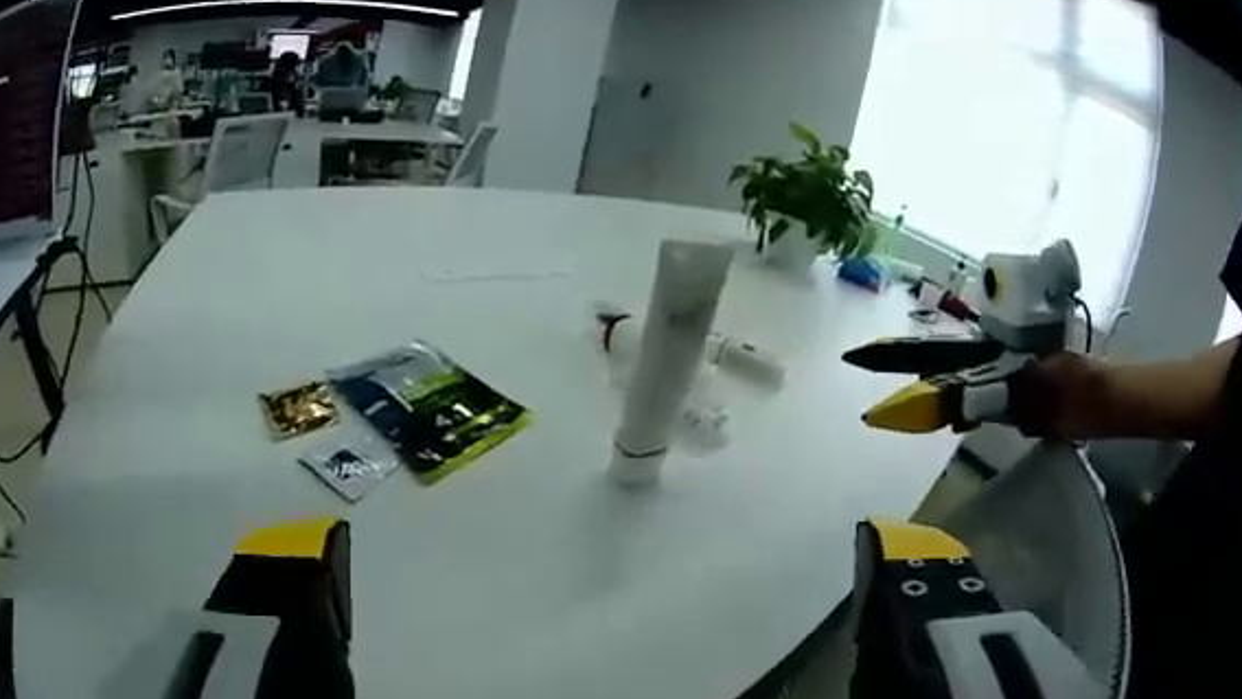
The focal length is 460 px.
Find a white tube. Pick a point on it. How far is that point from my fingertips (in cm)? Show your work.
Where the fingertips would meet: pixel (595, 496), depth ≈ 12.4 cm
White tube: pixel (691, 274), depth ≈ 27.3 cm
Forward = object depth − fingertip depth = 27.3 − 12.4 = 14.9 cm
Right of the fingertips ≈ 5.4 cm
Down from the fingertips ≈ -7.6 cm
Distance = √(forward² + right² + down²) = √(14.9² + 5.4² + (-7.6)²) = 17.6 cm
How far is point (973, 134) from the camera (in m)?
1.699
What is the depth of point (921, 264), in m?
2.034
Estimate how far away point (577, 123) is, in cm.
308.3
